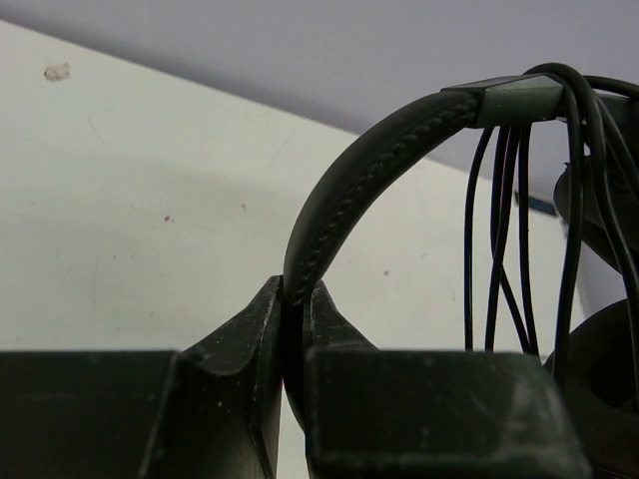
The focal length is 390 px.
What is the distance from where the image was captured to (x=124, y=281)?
1.307 feet

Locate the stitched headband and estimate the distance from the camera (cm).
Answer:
[372, 165], 10.3 cm

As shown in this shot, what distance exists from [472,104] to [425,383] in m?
0.09

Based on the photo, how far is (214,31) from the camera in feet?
1.52

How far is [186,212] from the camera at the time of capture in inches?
17.80

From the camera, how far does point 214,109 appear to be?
0.52m

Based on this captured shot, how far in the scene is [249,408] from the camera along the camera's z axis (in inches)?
2.43

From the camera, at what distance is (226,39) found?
473 millimetres

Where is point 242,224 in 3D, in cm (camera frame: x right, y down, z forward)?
(-8.4, -2.3, 47.3)

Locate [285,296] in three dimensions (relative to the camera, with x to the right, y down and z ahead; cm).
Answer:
(-0.8, 1.6, 11.5)

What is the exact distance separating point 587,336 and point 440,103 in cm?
12.2

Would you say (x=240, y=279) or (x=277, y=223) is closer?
(x=240, y=279)

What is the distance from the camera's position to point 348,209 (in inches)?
4.19

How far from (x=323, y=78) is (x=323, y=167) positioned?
0.385 feet

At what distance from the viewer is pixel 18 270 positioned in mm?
366

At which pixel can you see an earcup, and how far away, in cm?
(603, 363), 15.0 cm

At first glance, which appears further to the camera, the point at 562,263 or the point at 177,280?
the point at 562,263

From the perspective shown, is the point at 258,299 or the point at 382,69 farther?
the point at 382,69

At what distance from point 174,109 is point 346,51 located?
0.750ft
